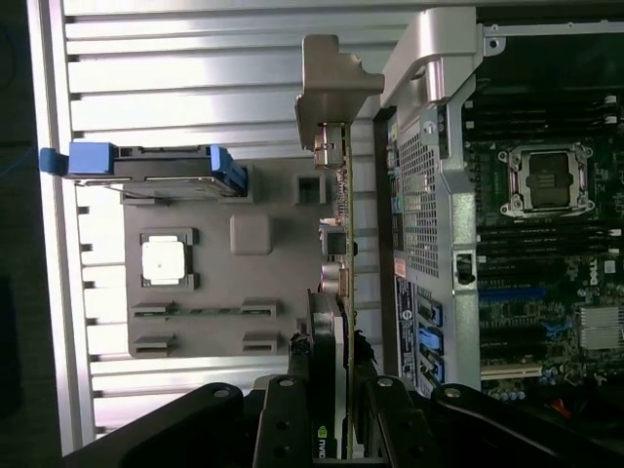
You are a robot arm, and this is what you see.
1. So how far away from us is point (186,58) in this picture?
16.0 inches
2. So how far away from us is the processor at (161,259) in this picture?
15.3 inches
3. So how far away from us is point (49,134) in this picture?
15.8 inches
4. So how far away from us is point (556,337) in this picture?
16.0 inches
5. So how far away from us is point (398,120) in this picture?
14.2 inches
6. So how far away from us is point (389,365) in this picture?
16.0 inches
